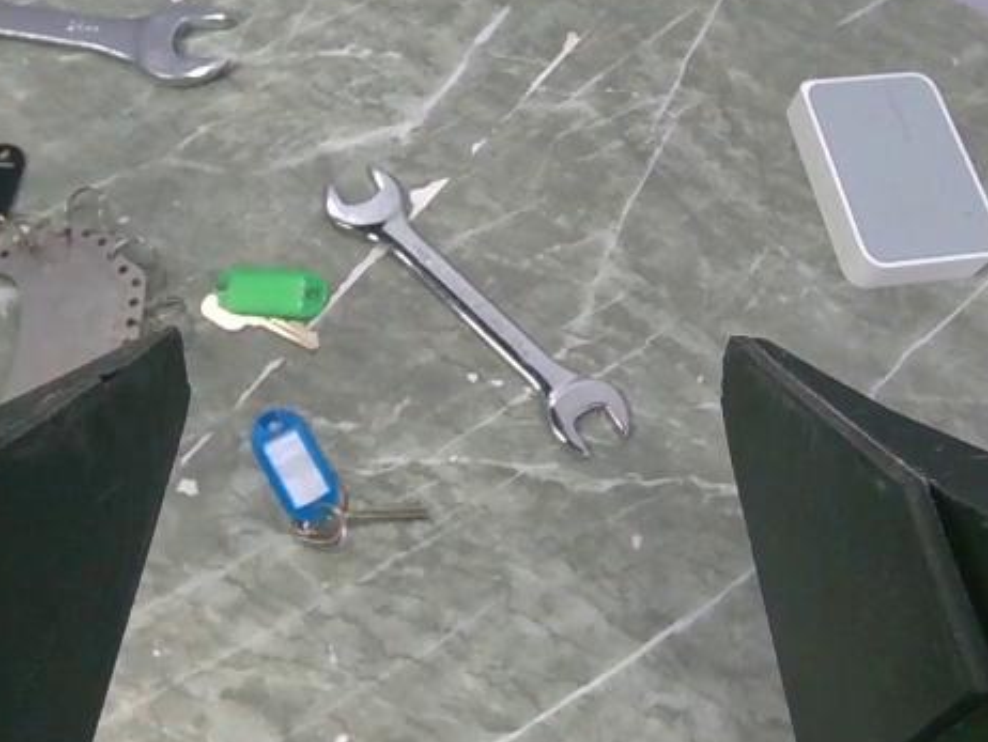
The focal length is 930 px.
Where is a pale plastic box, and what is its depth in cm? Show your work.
Location: (897, 176)
Edges: (858, 76), (932, 281)
Apparent size = √((932 - 858)² + (281 - 76)²) = 218 px
True size ≈ 10.7 cm
Distance = focal length × true size / apparent size = 930 × 10.7 / 218 = 45.6 cm
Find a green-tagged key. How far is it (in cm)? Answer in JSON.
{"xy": [272, 294], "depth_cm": 40.2}
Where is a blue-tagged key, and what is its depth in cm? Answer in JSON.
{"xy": [296, 460], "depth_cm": 36.9}
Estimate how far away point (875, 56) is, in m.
0.49
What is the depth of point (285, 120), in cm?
45.0
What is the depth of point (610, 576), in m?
0.36
